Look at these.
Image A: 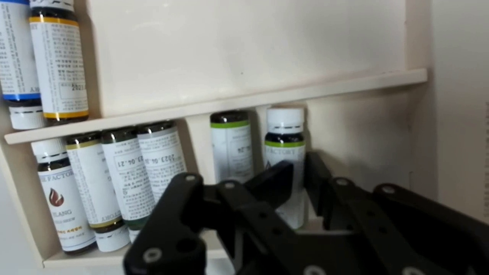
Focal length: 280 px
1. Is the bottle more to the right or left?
left
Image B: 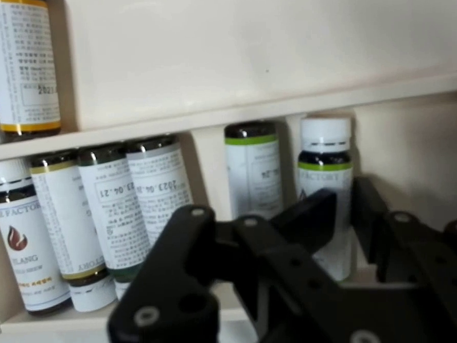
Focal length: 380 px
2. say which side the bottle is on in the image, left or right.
left
